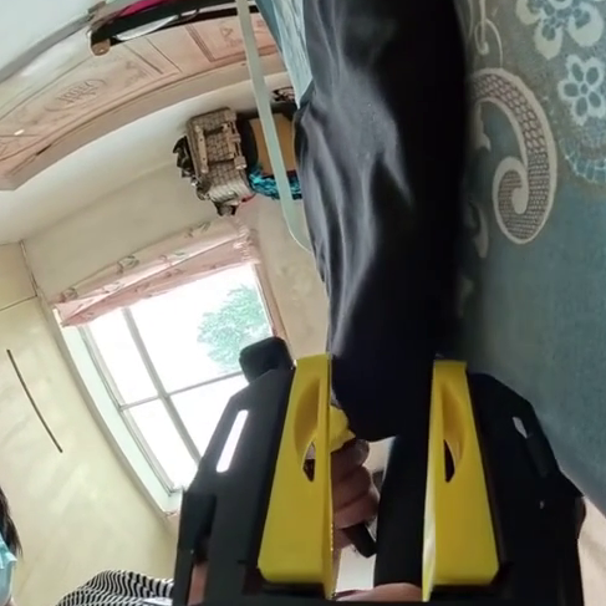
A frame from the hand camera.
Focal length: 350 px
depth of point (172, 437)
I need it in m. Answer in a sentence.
Measured from the camera, point (172, 437) is 3.97 m away.
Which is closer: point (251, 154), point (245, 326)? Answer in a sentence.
Looking at point (251, 154) and point (245, 326), what sits nearer the lens is point (251, 154).
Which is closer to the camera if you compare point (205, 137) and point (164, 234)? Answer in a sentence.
Out of point (205, 137) and point (164, 234), closest to the camera is point (205, 137).
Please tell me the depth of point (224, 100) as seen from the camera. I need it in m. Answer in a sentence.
Point (224, 100) lies at roughly 2.11 m from the camera.
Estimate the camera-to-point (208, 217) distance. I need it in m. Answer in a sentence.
The depth of point (208, 217) is 3.19 m.
